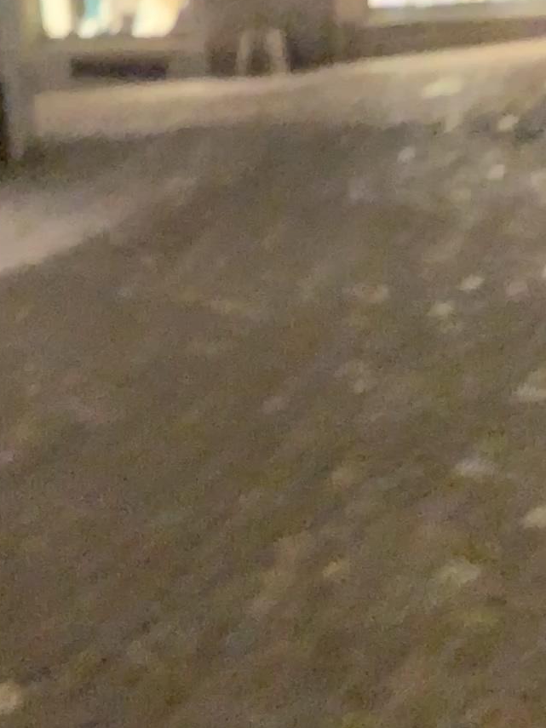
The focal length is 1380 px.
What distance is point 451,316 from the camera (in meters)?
4.27

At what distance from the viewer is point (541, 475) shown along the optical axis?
122 inches

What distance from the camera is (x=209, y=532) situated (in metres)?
3.03

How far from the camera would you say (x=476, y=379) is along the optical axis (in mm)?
3729

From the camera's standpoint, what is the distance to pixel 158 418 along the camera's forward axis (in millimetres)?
3764

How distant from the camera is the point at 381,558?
283cm

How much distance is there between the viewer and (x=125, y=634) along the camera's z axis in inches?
104

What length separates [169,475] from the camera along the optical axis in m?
3.37

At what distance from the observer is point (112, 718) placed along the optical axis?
236 centimetres
